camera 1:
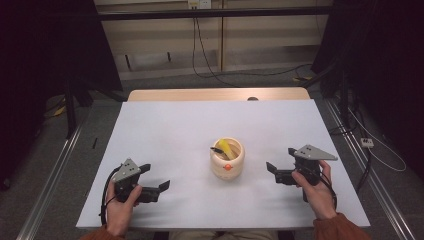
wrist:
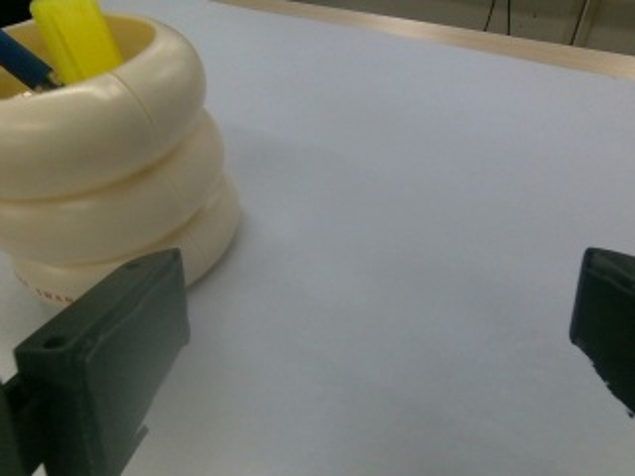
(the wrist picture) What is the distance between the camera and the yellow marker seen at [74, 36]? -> 170 millimeters.
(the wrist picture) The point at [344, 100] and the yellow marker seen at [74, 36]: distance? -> Estimated: 186 millimeters.
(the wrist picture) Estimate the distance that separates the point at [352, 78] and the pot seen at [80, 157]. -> ~248 millimeters
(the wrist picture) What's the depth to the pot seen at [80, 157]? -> The pot seen at [80, 157] sits about 139 millimeters away.
